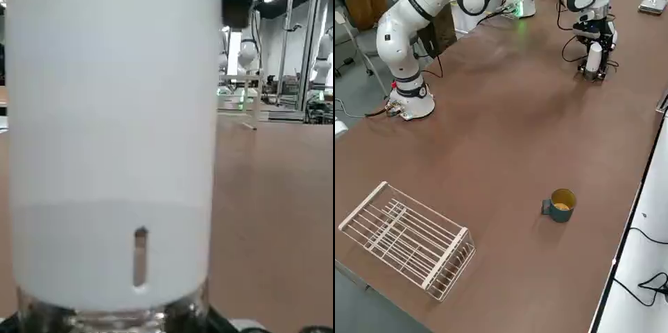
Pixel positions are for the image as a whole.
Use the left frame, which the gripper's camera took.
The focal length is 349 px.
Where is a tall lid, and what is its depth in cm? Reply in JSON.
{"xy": [114, 120], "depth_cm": 7.8}
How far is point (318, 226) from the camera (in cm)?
33.9
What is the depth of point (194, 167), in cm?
8.9
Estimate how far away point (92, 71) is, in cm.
7.7
